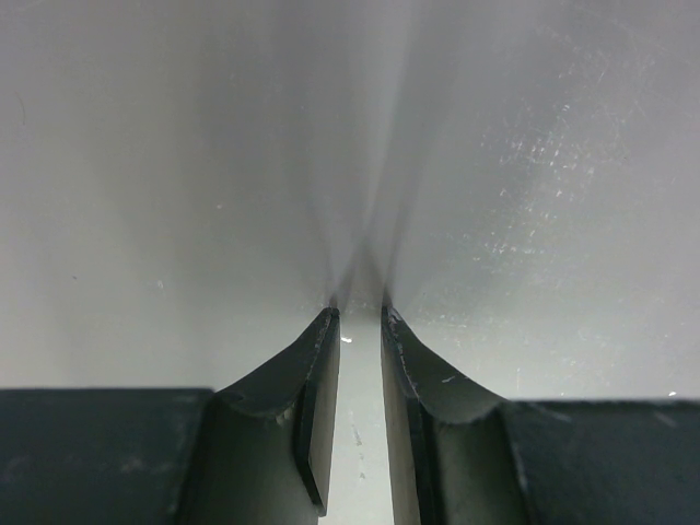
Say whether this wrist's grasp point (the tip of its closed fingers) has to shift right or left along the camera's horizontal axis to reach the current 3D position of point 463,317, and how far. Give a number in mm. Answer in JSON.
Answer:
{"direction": "right", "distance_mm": 37}

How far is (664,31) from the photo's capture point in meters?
0.097

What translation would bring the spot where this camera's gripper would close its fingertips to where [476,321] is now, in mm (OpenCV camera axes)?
(42, 1, 2)

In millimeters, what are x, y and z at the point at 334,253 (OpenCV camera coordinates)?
(-7, -3, 137)

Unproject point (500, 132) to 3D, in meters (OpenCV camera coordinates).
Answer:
(0.038, -0.035, 0.113)

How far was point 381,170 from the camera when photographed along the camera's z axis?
120 mm

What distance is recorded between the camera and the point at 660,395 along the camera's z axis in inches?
6.62

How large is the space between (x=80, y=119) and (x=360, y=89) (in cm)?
7.7

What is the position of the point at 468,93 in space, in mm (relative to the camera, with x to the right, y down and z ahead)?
(29, -43, 108)

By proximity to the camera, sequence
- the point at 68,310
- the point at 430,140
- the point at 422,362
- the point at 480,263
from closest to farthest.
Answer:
1. the point at 422,362
2. the point at 430,140
3. the point at 480,263
4. the point at 68,310

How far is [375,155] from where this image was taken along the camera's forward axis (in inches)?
4.65

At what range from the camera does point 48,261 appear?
5.69 inches

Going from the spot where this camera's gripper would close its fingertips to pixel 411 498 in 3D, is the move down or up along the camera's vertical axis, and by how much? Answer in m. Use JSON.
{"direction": "down", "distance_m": 0.019}

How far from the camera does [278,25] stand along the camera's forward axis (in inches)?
3.97

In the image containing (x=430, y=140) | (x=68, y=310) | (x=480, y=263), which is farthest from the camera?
(x=68, y=310)

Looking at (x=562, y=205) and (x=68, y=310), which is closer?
(x=562, y=205)

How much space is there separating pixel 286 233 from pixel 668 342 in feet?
0.462

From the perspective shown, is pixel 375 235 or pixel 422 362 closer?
pixel 422 362

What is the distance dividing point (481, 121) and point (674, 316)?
0.100m

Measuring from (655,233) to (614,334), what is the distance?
0.042 m

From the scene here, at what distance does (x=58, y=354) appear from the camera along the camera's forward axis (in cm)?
17.2

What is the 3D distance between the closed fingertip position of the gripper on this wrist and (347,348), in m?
0.019

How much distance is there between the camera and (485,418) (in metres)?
0.034

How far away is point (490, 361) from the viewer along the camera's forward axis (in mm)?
162

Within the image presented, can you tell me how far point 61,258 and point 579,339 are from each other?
0.183 m

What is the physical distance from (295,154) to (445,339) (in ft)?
0.279
